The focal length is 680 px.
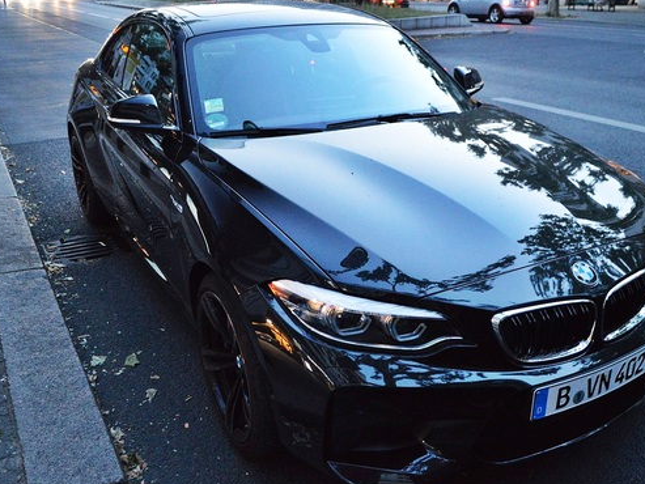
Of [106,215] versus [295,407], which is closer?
[295,407]

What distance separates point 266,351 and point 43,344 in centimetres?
182

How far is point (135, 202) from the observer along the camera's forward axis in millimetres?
3824

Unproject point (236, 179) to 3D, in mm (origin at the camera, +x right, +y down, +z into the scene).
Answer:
(-351, -253, 2794)

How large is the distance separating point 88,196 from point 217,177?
292 cm

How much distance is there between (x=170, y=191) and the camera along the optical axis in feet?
10.5

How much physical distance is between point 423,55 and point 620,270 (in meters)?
2.32

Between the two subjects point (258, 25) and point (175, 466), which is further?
point (258, 25)

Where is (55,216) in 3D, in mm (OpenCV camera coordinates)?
(-2237, -214, 5828)

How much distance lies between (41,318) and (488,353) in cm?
278

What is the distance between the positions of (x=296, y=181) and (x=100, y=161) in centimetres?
237

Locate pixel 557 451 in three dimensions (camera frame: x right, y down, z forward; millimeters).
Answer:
(876, 781, 2478)

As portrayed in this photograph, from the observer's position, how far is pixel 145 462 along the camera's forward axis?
9.07 ft

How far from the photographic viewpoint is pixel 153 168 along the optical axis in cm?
345

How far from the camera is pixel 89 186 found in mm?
5298

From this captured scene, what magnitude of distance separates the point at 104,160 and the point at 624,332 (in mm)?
3430

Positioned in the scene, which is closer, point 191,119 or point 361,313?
point 361,313

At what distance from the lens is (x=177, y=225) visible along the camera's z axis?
3.07 m

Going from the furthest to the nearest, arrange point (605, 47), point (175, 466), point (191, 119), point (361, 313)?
point (605, 47), point (191, 119), point (175, 466), point (361, 313)

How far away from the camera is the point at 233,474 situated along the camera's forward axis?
266 centimetres

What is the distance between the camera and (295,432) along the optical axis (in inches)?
89.2

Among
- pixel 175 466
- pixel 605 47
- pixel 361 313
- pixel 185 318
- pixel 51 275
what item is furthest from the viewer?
pixel 605 47

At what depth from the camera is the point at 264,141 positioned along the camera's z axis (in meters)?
3.18
